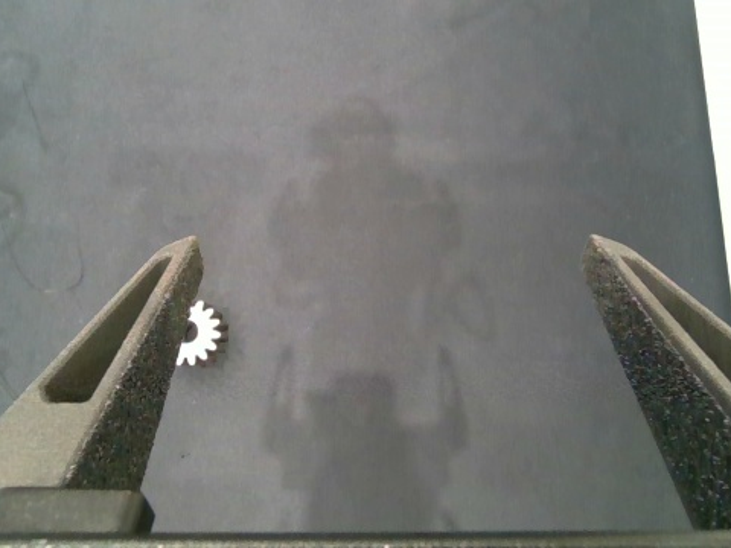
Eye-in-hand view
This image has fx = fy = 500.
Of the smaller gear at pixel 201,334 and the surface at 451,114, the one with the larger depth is the surface at 451,114.
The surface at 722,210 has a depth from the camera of thirty-seven centimetres.
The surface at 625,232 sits thirty-six centimetres from the camera.
